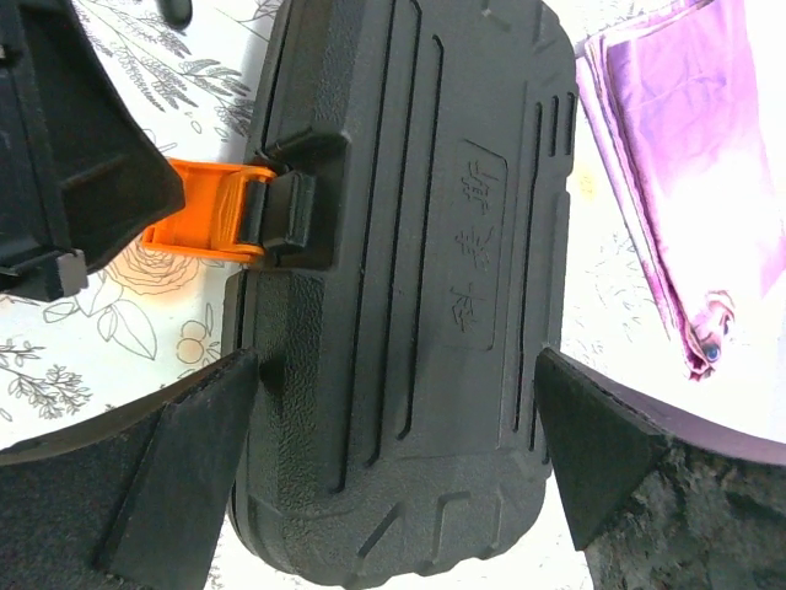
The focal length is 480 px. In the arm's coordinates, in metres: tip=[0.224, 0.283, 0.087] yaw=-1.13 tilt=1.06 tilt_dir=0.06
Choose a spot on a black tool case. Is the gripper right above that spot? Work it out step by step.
Black tool case: pixel (399, 310)
Spot straight below the gripper: (385, 359)
Offset right in the image ≈ 0.005 m
Offset up in the image ≈ 0.016 m
Image right, in the arm's axes = (cos(yaw), sin(yaw)) = (cos(-1.13), sin(-1.13)) = (0.427, -0.904)
Image up, in the arm's axes = (-sin(yaw), cos(yaw)) = (0.904, 0.427)
Move = offset right · image right + offset up · image up = 0.005 · (0.427, -0.904) + 0.016 · (0.904, 0.427) = (0.017, 0.002) m
Goal = tip + move = (0.224, 0.283) + (0.017, 0.002) = (0.241, 0.285) m
Length of the move = √(0.017² + 0.002²) = 0.017 m
Lined up (within 0.02 m)? 0.017 < 0.02, so yes
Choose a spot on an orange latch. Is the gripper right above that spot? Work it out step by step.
Orange latch: pixel (203, 230)
Spot straight below the gripper: (385, 359)
Offset right in the image ≈ -0.047 m
Offset up in the image ≈ 0.045 m
Image right, in the arm's axes = (cos(yaw), sin(yaw)) = (cos(-1.13), sin(-1.13)) = (0.427, -0.904)
Image up, in the arm's axes = (-sin(yaw), cos(yaw)) = (0.904, 0.427)
Move = offset right · image right + offset up · image up = -0.047 · (0.427, -0.904) + 0.045 · (0.904, 0.427) = (0.021, 0.062) m
Goal = tip + move = (0.224, 0.283) + (0.021, 0.062) = (0.245, 0.345) m
Length of the move = √(0.021² + 0.062²) = 0.065 m
Lined up (within 0.02 m)? 0.065 ≥ 0.02, so no
